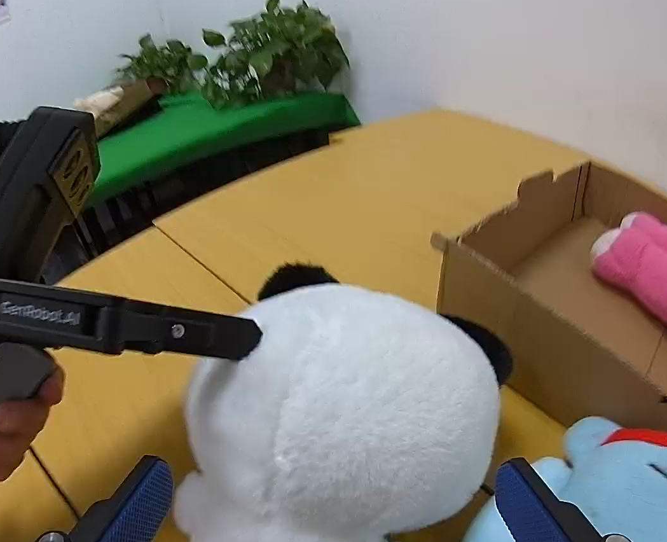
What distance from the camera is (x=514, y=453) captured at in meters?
0.21

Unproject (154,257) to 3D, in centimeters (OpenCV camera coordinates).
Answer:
(-21.6, -2.3, 44.2)

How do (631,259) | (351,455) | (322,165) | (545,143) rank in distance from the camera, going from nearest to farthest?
(351,455) → (631,259) → (322,165) → (545,143)

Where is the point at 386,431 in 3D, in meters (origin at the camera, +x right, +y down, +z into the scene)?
(0.018, 0.054, 0.124)

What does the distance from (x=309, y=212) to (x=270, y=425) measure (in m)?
0.38

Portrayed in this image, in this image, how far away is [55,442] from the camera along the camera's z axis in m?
0.23

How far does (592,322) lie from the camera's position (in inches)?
11.26

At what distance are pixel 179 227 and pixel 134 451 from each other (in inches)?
12.85

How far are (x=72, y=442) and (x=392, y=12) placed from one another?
1119mm

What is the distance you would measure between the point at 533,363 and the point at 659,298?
0.600 ft

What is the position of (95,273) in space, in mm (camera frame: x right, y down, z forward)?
(-297, -9, 427)

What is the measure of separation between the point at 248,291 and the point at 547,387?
266 millimetres

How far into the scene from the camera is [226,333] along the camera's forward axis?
13.7 centimetres

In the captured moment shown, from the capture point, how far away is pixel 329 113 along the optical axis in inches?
45.31

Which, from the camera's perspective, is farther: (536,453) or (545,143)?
(545,143)

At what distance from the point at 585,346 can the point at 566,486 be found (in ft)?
0.26

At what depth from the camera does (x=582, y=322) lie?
0.29m

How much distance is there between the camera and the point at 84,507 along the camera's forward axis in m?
0.19

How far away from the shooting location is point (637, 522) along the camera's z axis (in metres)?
0.10

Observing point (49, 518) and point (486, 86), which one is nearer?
point (49, 518)

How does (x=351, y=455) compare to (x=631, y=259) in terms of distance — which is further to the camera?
(x=631, y=259)

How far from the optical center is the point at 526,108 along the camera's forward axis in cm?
76.9

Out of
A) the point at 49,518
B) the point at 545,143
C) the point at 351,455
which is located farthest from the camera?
the point at 545,143
